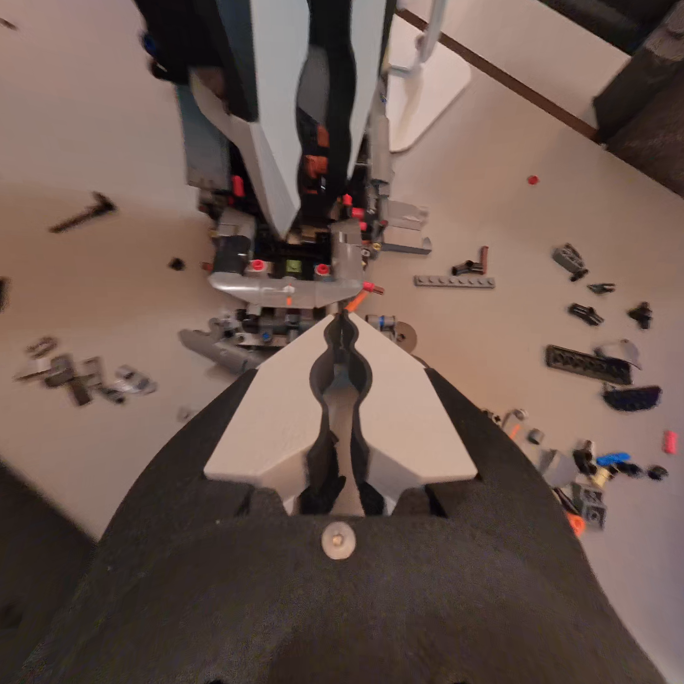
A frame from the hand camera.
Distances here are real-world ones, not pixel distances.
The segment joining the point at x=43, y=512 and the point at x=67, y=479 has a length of 1.6 cm.
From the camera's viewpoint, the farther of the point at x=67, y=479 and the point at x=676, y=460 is the point at x=676, y=460.
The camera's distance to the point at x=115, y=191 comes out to 20.5 cm.
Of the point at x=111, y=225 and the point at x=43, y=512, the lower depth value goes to the point at x=43, y=512.
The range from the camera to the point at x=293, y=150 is 12.5 cm.
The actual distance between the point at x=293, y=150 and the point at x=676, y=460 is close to 31.4 cm.
